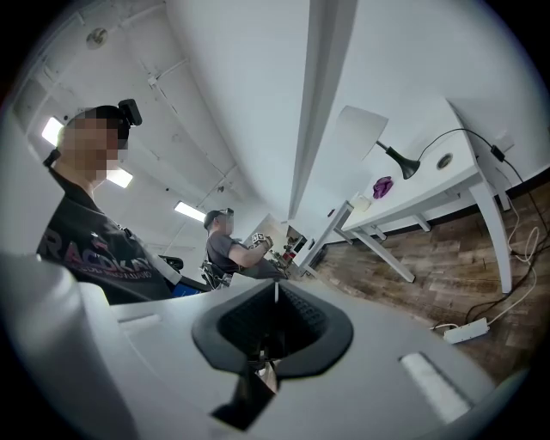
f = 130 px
In this picture, how far from the camera is pixel (185, 274) in metres? A rough figure will do. Tell me briefly.

Around 3.8m.

In this picture, how far from the camera is the lamp near (362, 132) in metres? A rough figure will do. Tell me briefly.

Around 0.4m.

In this picture, how far from the camera is pixel (256, 216) in metres? A rough figure will do. Tell me briefly.

Around 4.2m.

In this picture, how far from the camera is pixel (349, 256) in metres? A rough figure will do. Tell me briefly.

Around 2.0m.

In this picture, how far from the camera is pixel (241, 232) in metres? A rough figure will do. Tell me briefly.

Around 4.1m.

In this picture, how far from the camera is pixel (184, 204) in metres? A rough figure will do. Tell me briefly.

Around 2.0m.

Estimate the distance from the camera to pixel (159, 204). Use metres. A rough figure will do. Tell me briefly.

Roughly 2.1m from the viewpoint.

What's the camera's distance to pixel (227, 179) in metres? A rough figure will do. Tell me briefly.

Looks like 2.9m.

